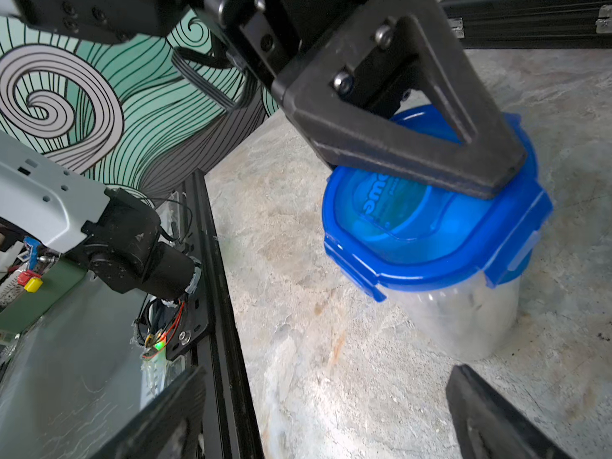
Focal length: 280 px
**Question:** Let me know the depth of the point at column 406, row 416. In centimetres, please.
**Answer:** 20.2 centimetres

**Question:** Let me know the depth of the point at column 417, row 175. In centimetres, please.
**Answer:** 10.8 centimetres

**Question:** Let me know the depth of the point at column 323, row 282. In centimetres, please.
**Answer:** 30.2 centimetres

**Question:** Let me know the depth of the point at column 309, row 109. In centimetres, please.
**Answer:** 10.8 centimetres

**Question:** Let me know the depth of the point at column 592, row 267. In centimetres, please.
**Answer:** 18.6 centimetres

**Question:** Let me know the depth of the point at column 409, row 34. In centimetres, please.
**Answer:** 10.8 centimetres

